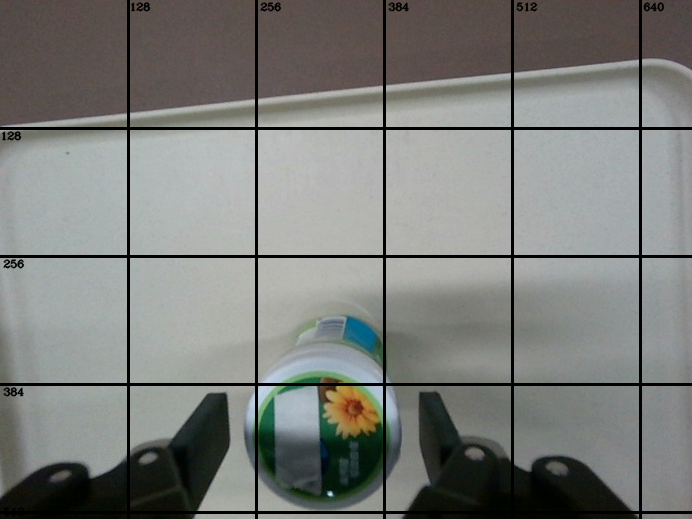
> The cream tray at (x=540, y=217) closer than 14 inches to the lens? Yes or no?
yes
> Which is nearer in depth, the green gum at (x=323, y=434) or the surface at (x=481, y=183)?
The green gum at (x=323, y=434) and the surface at (x=481, y=183) differ in depth, and the closer of them is the green gum at (x=323, y=434).
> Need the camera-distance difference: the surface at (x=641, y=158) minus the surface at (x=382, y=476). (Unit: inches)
Subtracting the depth of the surface at (x=382, y=476) from that of the surface at (x=641, y=158) gives 2.7 inches.
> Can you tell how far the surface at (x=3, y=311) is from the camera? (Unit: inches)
Along the camera's viewing axis, the surface at (x=3, y=311) is 9.1 inches out.
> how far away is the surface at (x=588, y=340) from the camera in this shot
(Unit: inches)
The distance between the lens and the surface at (x=588, y=340) is 8.6 inches.
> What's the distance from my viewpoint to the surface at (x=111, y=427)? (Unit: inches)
The distance between the lens and the surface at (x=111, y=427) is 9.2 inches.
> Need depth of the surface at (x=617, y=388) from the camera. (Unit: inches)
Seen from the camera, the surface at (x=617, y=388) lies at a depth of 8.6 inches.
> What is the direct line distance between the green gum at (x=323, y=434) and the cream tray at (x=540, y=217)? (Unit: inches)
Measured point to point, the green gum at (x=323, y=434) and the cream tray at (x=540, y=217) are 6.0 inches apart.
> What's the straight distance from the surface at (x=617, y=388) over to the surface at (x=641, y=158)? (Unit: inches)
In the real scene, the surface at (x=617, y=388) and the surface at (x=641, y=158) are separated by 4.8 inches, point to point.
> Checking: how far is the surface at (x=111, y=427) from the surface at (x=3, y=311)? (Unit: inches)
Going straight from the surface at (x=111, y=427) to the surface at (x=3, y=311) covers 3.5 inches.
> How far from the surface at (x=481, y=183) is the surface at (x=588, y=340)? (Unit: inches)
The surface at (x=588, y=340) and the surface at (x=481, y=183) are 4.0 inches apart.
